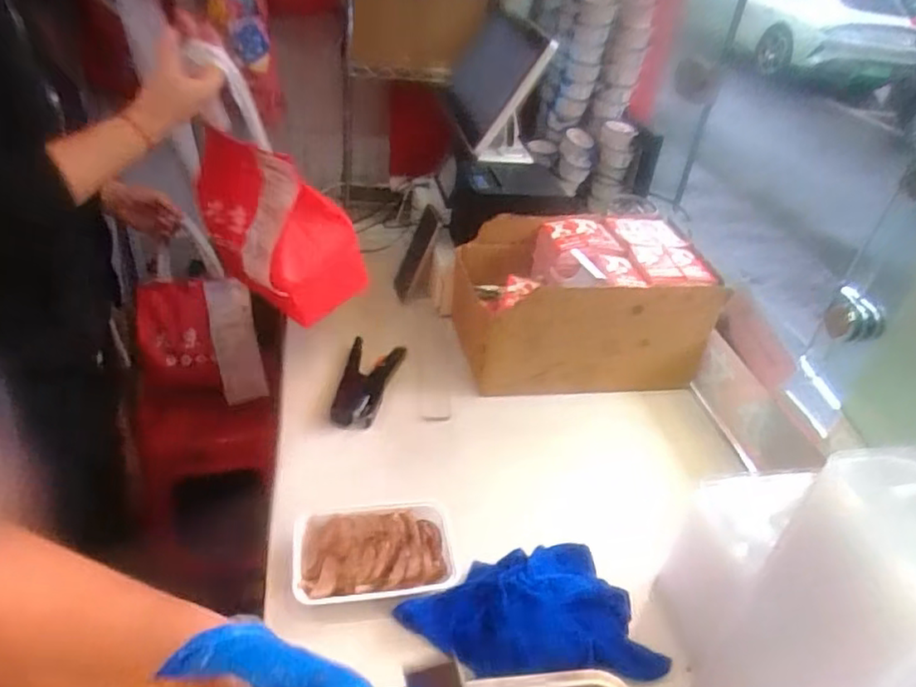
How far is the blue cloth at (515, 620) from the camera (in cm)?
62.6
